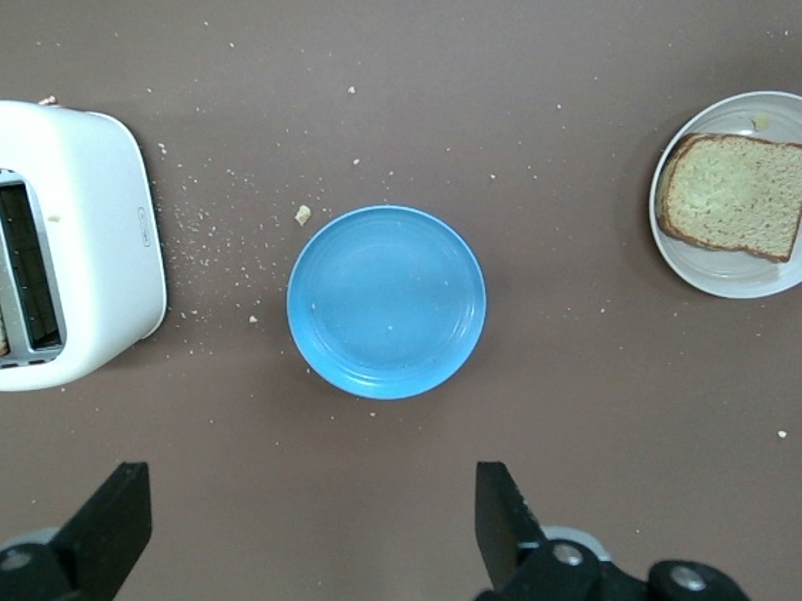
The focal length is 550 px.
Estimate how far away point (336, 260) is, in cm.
55.7
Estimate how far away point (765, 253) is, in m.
0.54
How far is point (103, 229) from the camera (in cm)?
44.2
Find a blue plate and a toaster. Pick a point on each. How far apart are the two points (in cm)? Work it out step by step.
Blue plate: at (388, 286), depth ≈ 56.4 cm
Toaster: at (52, 179), depth ≈ 40.1 cm
Offset in the image plane ≈ 27.0 cm
Depth offset = 56.4 - 40.1 = 16.3 cm
Total distance = sqrt(offset in the image plane^2 + depth offset^2) = sqrt(27.0^2 + 16.3^2) = 31.5 cm
